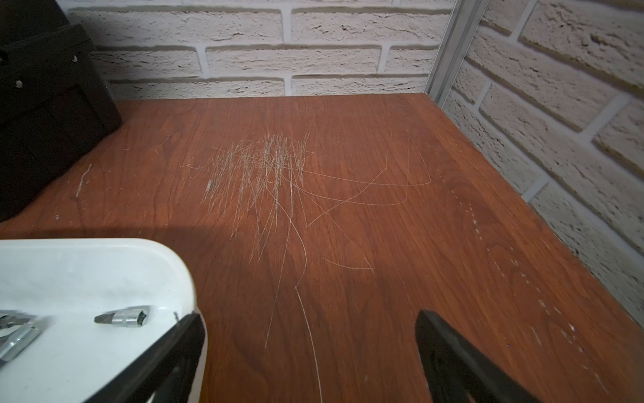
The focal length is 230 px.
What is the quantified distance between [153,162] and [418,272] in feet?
0.992

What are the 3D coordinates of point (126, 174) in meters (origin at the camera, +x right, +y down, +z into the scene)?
(-0.207, -0.025, 0.252)

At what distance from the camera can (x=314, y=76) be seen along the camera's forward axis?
400 millimetres

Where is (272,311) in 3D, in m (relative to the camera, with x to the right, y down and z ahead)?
(-0.028, 0.076, 0.164)

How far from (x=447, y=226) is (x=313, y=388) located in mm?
172

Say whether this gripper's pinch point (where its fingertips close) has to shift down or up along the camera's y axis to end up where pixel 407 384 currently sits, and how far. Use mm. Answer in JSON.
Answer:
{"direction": "down", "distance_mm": 56}

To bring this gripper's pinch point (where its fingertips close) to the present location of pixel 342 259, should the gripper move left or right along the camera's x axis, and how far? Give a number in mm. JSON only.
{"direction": "right", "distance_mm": 26}

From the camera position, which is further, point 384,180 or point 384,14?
point 384,14

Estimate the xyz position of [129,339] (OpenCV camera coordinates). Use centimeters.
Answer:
(-12.0, 8.7, 14.8)

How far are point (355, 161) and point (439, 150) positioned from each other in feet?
0.367

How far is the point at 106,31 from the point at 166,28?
3.34 inches

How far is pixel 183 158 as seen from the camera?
27.2cm

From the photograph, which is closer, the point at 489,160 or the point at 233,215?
the point at 233,215

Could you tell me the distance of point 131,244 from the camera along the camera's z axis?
132mm

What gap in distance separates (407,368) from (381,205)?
0.421 feet

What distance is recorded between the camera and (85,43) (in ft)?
0.815

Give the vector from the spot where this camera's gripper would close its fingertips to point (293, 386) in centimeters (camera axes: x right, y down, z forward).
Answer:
(-1.1, 5.6, 4.2)

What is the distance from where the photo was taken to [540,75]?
0.898ft

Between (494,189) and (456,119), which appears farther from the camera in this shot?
(456,119)

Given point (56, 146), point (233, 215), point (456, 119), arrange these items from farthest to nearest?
point (456, 119)
point (56, 146)
point (233, 215)

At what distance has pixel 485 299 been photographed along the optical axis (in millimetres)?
172

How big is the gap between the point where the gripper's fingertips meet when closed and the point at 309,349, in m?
0.069

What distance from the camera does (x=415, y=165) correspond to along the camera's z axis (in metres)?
0.269

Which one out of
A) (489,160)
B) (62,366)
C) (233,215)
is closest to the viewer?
(62,366)

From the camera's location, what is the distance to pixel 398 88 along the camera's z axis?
424 millimetres

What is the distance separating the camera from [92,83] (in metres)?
0.265
